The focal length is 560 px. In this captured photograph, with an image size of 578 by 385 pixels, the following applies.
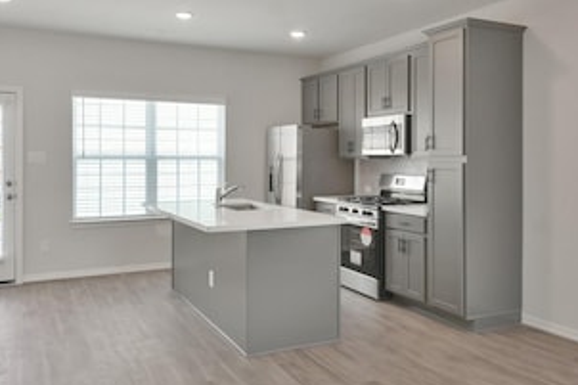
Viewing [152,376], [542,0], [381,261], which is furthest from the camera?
[381,261]

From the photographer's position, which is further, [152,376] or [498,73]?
[498,73]

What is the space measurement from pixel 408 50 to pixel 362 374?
118 inches

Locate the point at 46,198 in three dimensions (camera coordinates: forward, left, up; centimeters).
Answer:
(599, 257, -5)

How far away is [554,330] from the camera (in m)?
4.30

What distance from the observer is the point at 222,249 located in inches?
165

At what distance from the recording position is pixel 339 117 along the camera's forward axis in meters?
6.42

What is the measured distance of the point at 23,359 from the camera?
3781mm

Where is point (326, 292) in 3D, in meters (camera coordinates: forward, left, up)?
(4.10, -0.27, -0.72)

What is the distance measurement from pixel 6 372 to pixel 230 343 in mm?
1421

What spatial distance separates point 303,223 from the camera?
152 inches

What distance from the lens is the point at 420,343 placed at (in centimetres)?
408

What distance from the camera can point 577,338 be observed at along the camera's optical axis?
4.12 metres

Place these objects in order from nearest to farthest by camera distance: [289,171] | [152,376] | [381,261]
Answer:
[152,376], [381,261], [289,171]

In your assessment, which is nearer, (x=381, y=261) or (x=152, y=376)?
(x=152, y=376)

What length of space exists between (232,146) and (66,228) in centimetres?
213

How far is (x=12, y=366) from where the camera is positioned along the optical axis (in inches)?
144

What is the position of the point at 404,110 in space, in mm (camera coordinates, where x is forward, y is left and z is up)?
(5219, -1097, 786)

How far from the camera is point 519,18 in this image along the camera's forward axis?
14.6 ft

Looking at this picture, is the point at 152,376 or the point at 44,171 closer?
the point at 152,376

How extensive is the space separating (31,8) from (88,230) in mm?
2410

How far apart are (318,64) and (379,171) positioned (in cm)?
201

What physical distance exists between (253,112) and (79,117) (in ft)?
6.75
